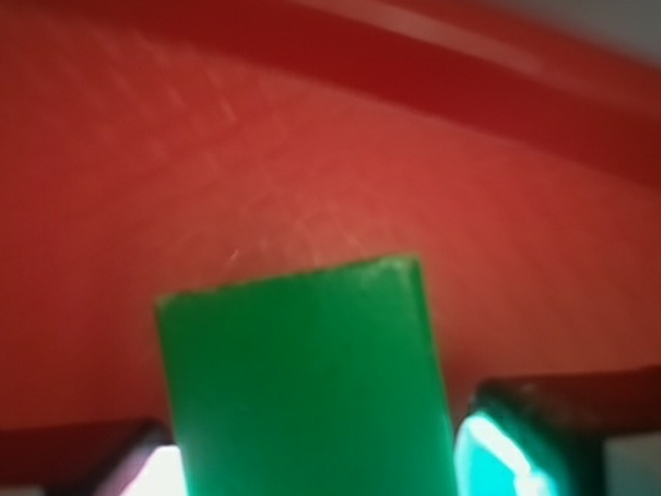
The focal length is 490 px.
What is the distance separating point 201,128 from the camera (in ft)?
0.382

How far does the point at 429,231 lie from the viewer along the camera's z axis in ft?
0.390

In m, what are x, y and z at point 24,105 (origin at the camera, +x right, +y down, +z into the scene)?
(-0.073, -0.034, 0.113)

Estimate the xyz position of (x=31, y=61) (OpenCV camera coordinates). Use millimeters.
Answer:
(-72, -45, 114)

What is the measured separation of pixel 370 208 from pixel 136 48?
0.223 ft

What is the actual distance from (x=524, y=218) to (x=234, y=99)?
0.251ft

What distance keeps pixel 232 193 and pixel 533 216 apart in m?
0.074

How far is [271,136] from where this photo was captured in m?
0.118

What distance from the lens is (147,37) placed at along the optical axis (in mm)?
118

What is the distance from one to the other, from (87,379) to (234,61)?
0.082 m

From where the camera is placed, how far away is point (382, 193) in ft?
0.390

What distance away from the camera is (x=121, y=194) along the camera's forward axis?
0.113 metres

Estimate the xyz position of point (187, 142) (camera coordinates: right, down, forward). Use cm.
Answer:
(-3.4, -2.5, 11.6)

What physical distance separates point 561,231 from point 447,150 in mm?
35

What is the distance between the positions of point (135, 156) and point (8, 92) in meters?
0.035

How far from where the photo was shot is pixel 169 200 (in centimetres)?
11.4

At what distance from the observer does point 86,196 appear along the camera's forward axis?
0.112 meters

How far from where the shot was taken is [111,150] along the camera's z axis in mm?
114
